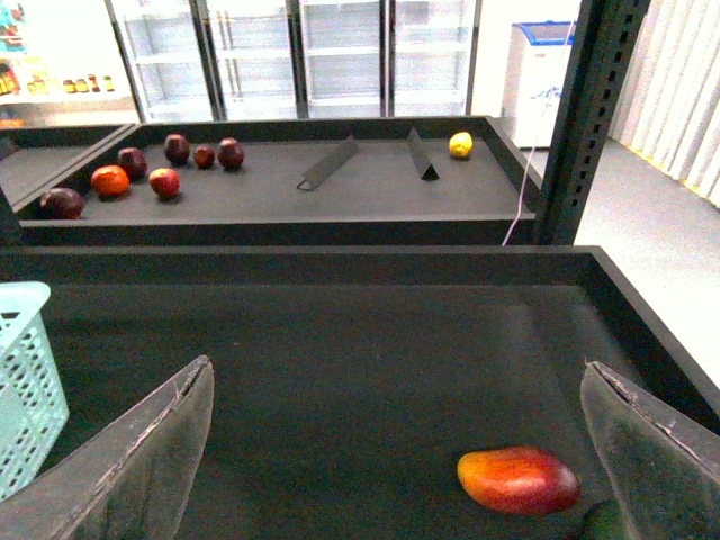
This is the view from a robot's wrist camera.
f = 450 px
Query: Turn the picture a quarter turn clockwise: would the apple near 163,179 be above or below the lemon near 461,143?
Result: Above
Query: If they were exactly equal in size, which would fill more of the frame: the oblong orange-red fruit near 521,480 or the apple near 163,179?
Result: The oblong orange-red fruit
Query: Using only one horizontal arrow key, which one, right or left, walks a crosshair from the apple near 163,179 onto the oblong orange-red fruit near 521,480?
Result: Right
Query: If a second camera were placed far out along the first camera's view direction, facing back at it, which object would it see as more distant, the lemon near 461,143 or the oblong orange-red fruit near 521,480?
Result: The oblong orange-red fruit
